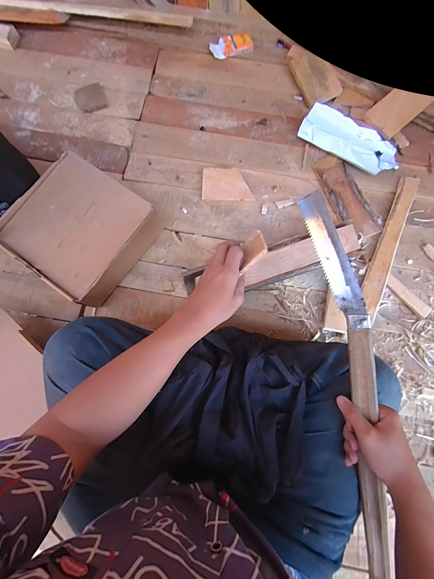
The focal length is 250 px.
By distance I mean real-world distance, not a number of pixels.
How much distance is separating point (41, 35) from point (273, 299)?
102.7cm

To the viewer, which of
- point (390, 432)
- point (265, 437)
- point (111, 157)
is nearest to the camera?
point (390, 432)

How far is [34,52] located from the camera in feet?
2.444

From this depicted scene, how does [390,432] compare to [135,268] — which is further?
[135,268]

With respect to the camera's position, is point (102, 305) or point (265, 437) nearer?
point (265, 437)

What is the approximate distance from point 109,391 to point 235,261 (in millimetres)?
242

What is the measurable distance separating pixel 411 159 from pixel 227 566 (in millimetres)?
929

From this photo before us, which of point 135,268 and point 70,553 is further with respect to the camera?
point 135,268

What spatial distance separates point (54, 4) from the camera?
73.8 centimetres

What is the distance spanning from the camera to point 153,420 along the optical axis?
15.07 inches

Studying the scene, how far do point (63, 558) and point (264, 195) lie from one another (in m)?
0.710

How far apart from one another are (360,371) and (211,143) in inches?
26.19

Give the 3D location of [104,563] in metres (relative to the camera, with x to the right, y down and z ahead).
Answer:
(-0.092, 0.223, 0.206)

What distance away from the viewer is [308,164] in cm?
69.1

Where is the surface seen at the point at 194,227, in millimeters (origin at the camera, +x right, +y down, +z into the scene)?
(-59, -160, 653)

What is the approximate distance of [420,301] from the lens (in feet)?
1.942

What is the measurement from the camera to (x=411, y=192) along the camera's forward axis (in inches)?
25.98

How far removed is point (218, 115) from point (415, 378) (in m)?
0.835

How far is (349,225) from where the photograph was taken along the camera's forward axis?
1.916 ft

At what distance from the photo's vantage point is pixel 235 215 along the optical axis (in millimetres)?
659

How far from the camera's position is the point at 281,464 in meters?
0.366

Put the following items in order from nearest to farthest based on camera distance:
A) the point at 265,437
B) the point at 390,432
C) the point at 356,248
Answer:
the point at 390,432, the point at 265,437, the point at 356,248

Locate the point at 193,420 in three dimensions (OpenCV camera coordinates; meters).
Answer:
(-0.036, 0.200, 0.387)
